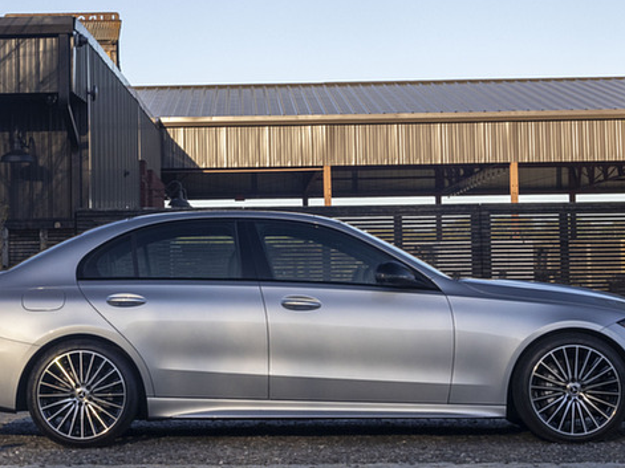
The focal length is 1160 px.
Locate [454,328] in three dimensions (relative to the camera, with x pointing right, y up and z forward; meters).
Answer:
(0.95, -0.63, 7.89)

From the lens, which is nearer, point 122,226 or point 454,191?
point 122,226

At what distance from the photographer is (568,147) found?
30.3 metres

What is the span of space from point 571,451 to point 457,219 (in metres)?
5.70

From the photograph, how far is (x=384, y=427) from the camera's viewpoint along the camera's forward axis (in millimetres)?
9042

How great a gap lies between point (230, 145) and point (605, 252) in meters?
18.7

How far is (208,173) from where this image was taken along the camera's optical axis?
1264 inches

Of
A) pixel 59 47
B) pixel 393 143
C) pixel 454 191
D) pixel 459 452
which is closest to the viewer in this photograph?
pixel 459 452

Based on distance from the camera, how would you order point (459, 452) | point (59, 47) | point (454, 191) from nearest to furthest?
point (459, 452), point (59, 47), point (454, 191)

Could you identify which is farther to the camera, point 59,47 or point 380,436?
point 59,47

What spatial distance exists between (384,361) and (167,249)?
1694 mm

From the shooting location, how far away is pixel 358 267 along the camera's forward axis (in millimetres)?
8107

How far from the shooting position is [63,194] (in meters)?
17.9

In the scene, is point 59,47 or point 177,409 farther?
point 59,47

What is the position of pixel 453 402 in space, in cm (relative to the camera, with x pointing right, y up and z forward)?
(95, -114, 792)

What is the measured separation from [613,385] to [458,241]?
519 cm

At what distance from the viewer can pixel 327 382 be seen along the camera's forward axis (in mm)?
7869

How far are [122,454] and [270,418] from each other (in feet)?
3.35

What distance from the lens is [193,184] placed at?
3387 centimetres

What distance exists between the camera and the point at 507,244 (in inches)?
519

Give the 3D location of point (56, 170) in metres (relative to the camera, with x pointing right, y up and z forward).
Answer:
(-4.00, 0.99, 17.86)

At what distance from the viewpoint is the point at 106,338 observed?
7832 millimetres

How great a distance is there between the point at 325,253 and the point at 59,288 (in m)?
1.86
